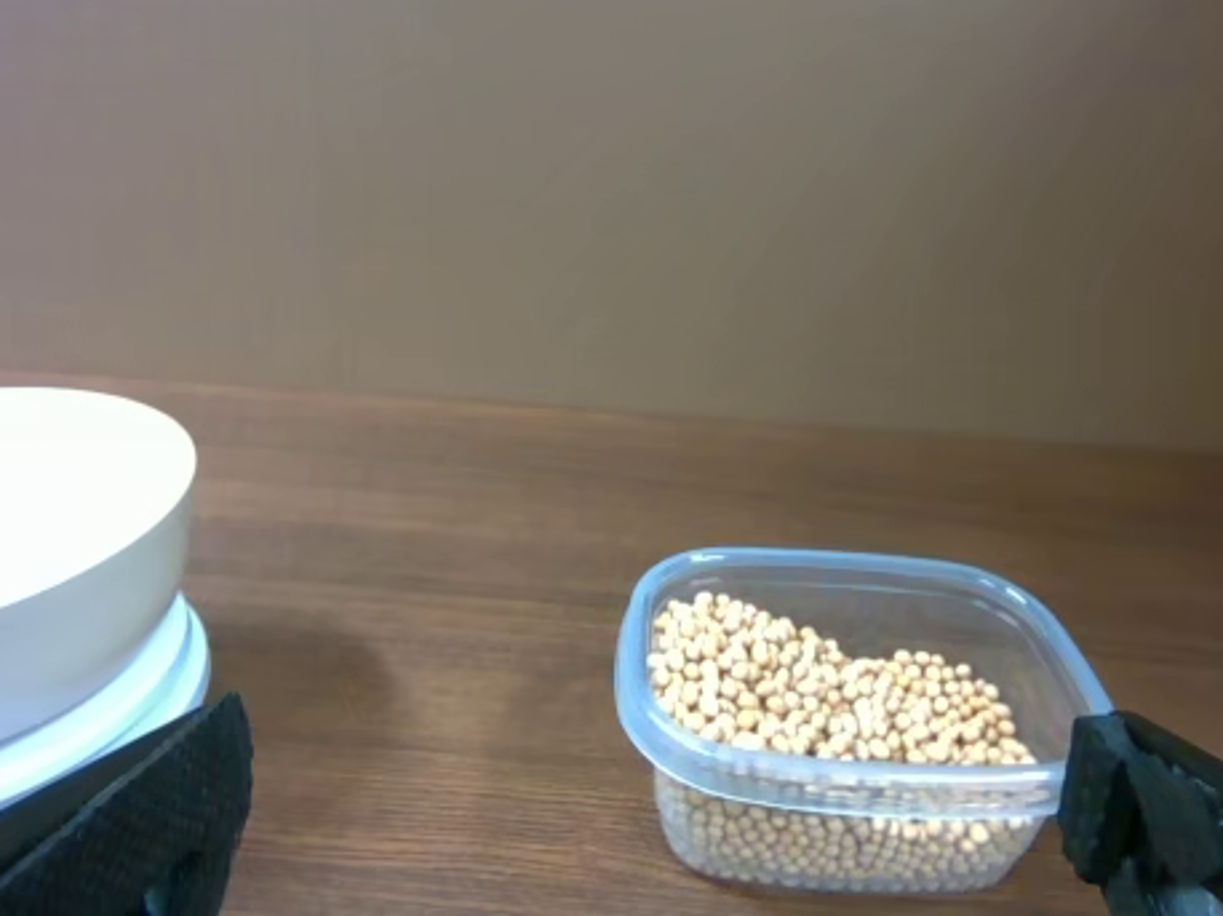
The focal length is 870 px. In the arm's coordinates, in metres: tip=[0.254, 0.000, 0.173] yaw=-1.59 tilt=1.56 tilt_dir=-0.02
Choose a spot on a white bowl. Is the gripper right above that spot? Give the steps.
White bowl: pixel (6, 490)
Where the gripper would land: below the picture
Error right in the picture ≈ -0.265 m
Error up in the picture ≈ 0.232 m
Picture right, in the arm's axes = (cos(yaw), sin(yaw)) = (cos(-1.59), sin(-1.59)) = (-0.019, -1.000)
Picture up, in the arm's axes = (-sin(yaw), cos(yaw)) = (1.000, -0.019)
Move = error right * picture right + error up * picture up = -0.265 * (-0.019, -1.000) + 0.232 * (1.000, -0.019) = (0.237, 0.261) m
Goal = tip + move = (0.254, 0.000) + (0.237, 0.261) = (0.491, 0.261) m
Distance to move = sqrt(0.237^2 + 0.261^2) = 0.353 m
Lined up (within 0.02 m)? 0.353 >= 0.02, so no
